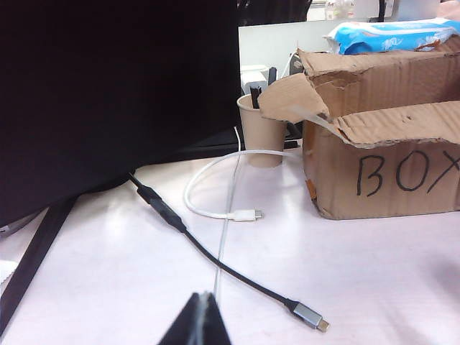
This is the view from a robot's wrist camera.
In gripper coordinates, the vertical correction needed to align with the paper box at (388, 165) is 7.6 cm down.
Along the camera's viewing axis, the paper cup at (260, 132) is 44.9 cm out.
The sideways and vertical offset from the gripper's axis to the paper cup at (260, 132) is 3.9 cm to the right and 8.9 cm down.
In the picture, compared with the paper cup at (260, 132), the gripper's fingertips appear lower.
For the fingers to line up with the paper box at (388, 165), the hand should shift 16.3 cm to the right.
